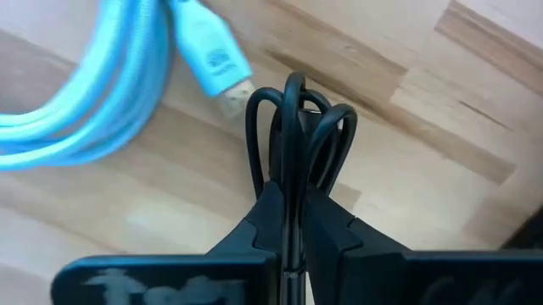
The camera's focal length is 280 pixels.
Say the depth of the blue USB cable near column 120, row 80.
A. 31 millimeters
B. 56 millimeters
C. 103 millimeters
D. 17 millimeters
C
